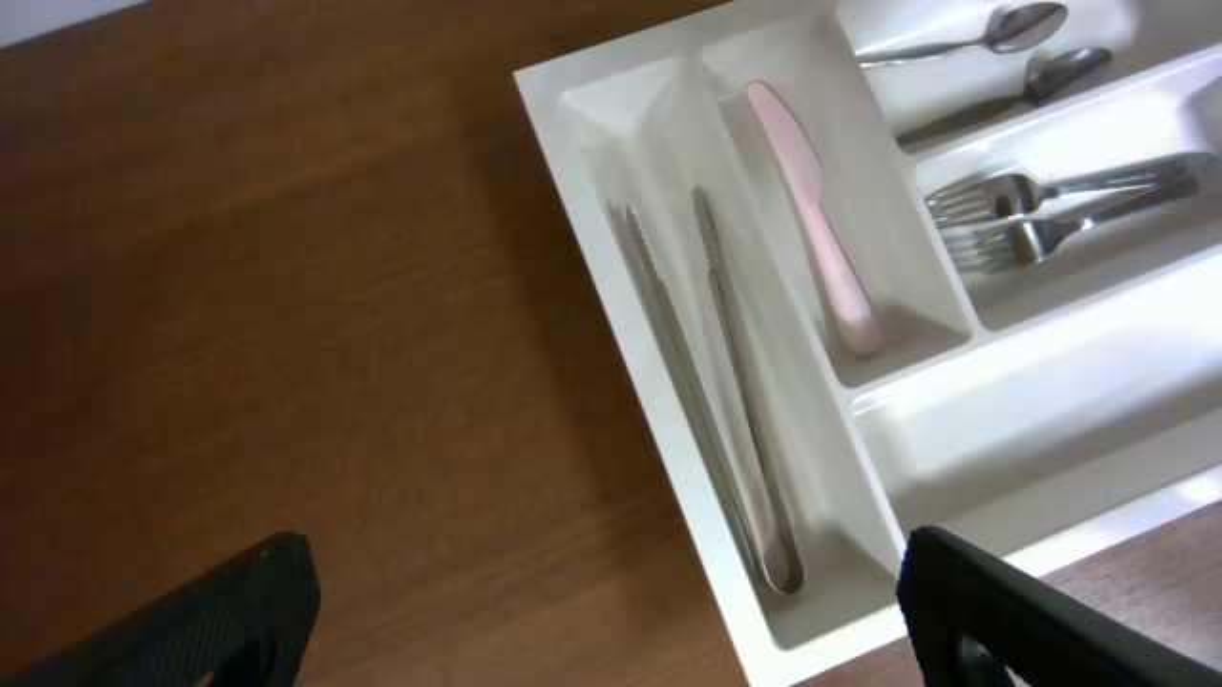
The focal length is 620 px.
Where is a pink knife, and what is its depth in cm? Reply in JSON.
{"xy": [787, 136], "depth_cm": 37.2}
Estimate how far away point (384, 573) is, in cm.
33.6
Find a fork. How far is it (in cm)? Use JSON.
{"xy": [1003, 197], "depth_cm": 36.3}
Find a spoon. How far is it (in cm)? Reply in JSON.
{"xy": [1003, 35], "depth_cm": 38.7}
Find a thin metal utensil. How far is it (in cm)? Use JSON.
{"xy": [757, 523], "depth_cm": 34.0}
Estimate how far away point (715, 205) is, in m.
0.354
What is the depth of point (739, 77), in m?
0.365
